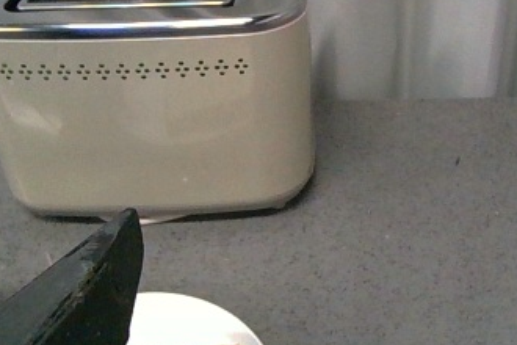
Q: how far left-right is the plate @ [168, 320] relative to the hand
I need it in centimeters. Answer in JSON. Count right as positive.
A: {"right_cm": -12.0}
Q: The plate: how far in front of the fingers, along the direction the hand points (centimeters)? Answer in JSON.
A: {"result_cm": 20.6}
